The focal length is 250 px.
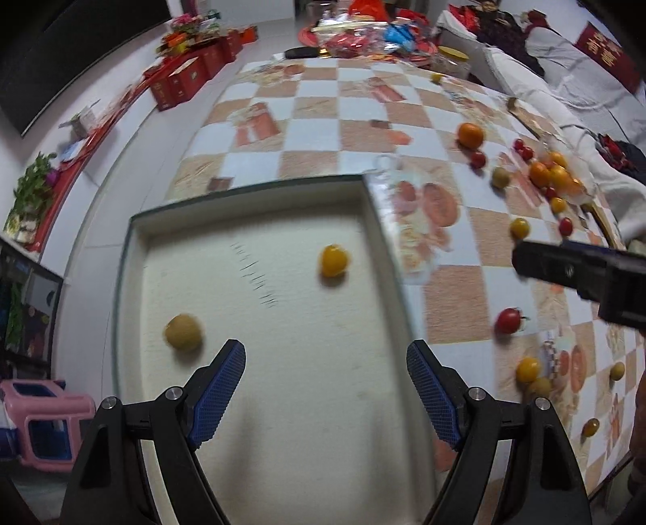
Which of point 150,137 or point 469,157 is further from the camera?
point 150,137

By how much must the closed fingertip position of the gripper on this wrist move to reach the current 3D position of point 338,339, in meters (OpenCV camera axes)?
(0.009, 0.009, 0.038)

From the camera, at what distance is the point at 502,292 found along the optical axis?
0.183 metres

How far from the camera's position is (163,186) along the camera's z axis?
0.967 metres

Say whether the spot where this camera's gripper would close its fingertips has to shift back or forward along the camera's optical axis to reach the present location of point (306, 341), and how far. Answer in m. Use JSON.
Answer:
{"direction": "forward", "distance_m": 0.036}

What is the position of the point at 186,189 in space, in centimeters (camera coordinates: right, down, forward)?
(-14.5, -9.0, 22.1)

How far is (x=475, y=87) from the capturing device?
0.338 m

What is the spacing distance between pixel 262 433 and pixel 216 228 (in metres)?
0.166

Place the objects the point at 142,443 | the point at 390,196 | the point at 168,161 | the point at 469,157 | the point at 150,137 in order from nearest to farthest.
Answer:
the point at 142,443
the point at 390,196
the point at 469,157
the point at 168,161
the point at 150,137

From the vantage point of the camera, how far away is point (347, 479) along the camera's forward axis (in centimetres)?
13.0

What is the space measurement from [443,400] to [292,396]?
109 millimetres

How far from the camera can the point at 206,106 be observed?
4.080 ft

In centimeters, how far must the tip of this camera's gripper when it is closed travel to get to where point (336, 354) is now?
3.9

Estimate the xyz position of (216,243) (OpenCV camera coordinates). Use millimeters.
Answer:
(-91, -27, 193)

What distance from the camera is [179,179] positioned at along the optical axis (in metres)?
0.226

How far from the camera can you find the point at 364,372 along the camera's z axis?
6.29 inches

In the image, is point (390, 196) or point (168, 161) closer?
point (390, 196)

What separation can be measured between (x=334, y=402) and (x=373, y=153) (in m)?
0.239

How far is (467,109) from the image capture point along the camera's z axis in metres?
0.293

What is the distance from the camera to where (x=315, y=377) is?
0.517 feet

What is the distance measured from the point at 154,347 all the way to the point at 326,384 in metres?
0.140

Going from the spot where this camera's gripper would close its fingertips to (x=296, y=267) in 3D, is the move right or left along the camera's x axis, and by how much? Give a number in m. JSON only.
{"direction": "left", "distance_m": 0.021}

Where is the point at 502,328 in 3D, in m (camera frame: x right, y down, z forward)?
(0.143, 0.042, 0.160)

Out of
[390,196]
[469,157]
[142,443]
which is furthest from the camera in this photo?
[469,157]

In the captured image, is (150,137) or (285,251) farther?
(150,137)

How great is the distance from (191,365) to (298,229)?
13.6 centimetres

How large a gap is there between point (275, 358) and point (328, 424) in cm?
5.8
